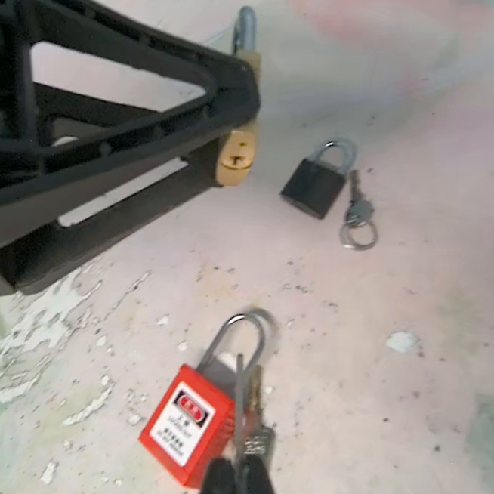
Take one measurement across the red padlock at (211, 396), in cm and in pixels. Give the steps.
True span ≈ 3.8 cm
Endpoints: (176, 374), (234, 410)
Apparent span = √((234 - 176)² + (410 - 374)²) = 68 px
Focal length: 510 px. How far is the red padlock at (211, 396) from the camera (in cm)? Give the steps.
Depth = focal length × true span / apparent span = 510 × 3.8 / 68 = 28.5 cm
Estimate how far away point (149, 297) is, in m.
0.344
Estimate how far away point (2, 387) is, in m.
0.363
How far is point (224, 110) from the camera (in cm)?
13.8
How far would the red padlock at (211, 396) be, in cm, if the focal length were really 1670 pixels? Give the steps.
Depth = focal length × true span / apparent span = 1670 × 3.8 / 68 = 93.3 cm
